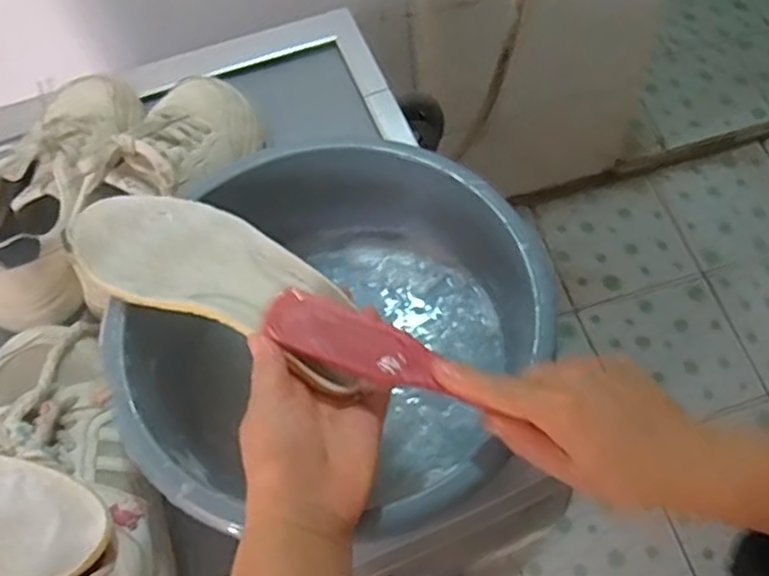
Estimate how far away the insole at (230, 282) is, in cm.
46.1
